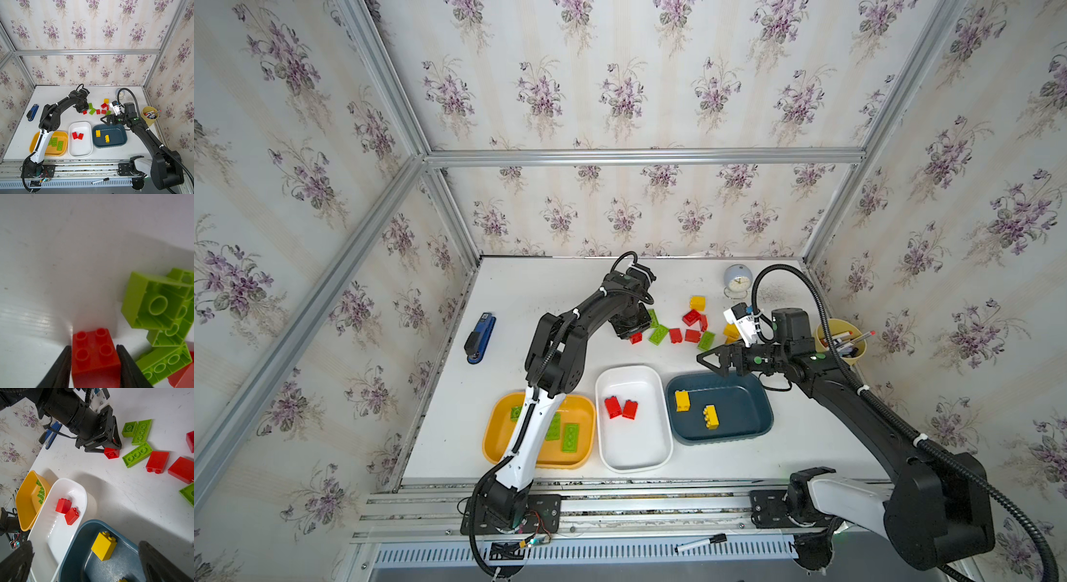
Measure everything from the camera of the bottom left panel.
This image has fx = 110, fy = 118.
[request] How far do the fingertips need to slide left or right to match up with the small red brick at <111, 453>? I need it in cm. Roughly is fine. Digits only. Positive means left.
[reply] -8
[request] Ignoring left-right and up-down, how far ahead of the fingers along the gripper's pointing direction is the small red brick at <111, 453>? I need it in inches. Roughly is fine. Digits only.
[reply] 10
